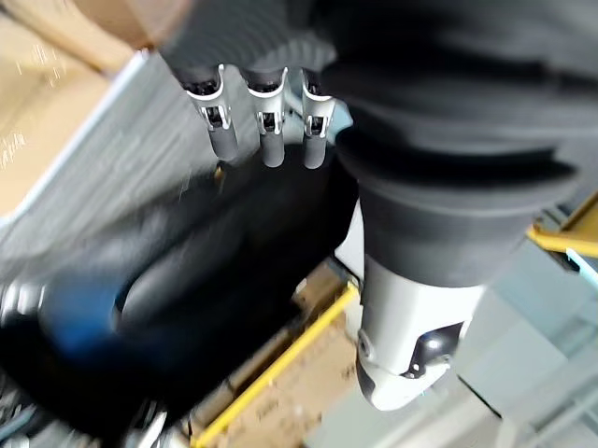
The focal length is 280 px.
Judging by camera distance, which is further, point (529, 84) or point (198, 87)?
point (198, 87)

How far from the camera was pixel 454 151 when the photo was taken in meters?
0.063

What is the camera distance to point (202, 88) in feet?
0.369

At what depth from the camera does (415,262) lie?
0.085 m

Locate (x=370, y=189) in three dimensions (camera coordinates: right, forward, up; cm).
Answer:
(1.8, 7.9, 1.2)

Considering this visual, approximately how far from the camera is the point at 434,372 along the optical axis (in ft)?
0.494

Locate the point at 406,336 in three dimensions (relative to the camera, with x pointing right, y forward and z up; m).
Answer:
(0.042, 0.119, -0.044)

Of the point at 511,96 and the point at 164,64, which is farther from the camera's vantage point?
the point at 164,64

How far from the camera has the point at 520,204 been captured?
0.198ft

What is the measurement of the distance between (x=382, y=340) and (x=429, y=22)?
0.121m

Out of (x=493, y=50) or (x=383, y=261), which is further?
(x=383, y=261)

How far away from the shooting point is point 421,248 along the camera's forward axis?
0.079m

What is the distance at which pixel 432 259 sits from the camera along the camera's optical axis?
80 millimetres

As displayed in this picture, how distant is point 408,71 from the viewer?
0.188ft

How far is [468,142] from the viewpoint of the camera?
61 mm

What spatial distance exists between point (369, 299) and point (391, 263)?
0.034 m

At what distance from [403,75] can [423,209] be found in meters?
0.030

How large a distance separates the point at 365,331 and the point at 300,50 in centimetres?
12.4

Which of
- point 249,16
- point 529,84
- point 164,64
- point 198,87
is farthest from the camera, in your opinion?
point 164,64

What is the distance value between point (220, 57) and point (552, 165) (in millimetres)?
98

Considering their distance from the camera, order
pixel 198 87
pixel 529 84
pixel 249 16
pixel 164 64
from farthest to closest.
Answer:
pixel 164 64 > pixel 198 87 > pixel 249 16 > pixel 529 84

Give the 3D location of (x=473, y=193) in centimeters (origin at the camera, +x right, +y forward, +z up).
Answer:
(3.6, 6.1, 0.8)
